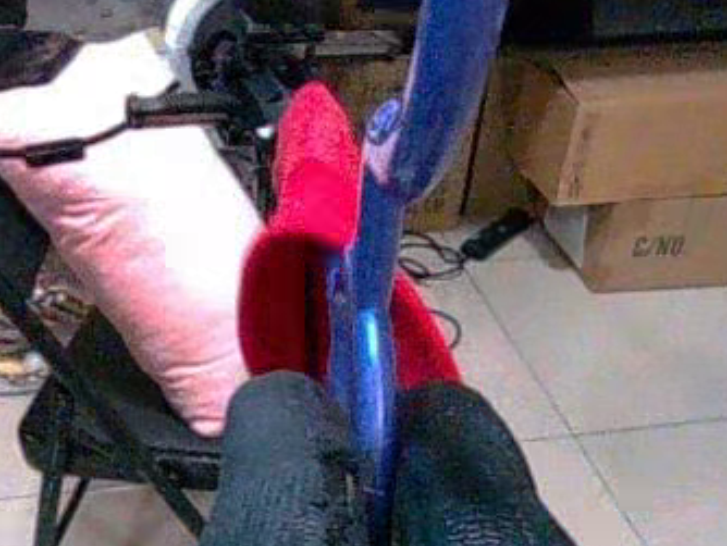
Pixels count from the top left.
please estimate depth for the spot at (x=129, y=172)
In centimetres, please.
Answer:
77.4
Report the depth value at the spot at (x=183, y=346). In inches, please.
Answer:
32.1
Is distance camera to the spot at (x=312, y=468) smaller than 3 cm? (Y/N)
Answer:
N
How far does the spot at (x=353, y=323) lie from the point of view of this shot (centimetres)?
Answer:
8.9
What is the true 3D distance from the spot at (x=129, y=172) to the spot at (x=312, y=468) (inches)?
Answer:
29.1
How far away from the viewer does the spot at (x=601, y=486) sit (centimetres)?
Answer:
125.6
